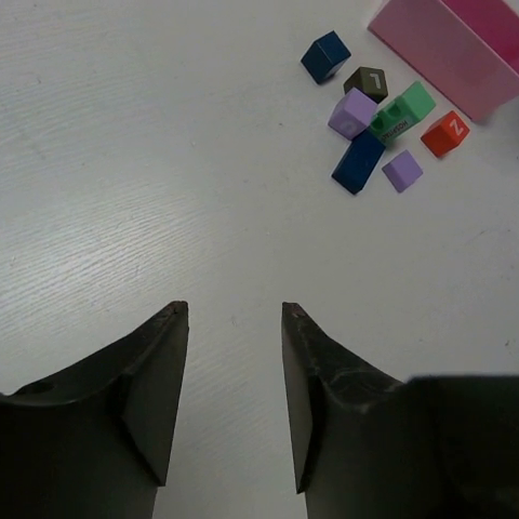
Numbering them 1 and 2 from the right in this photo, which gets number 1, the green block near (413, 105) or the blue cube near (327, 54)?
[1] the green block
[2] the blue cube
[1]
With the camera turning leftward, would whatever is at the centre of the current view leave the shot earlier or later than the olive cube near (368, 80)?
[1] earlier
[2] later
[2]
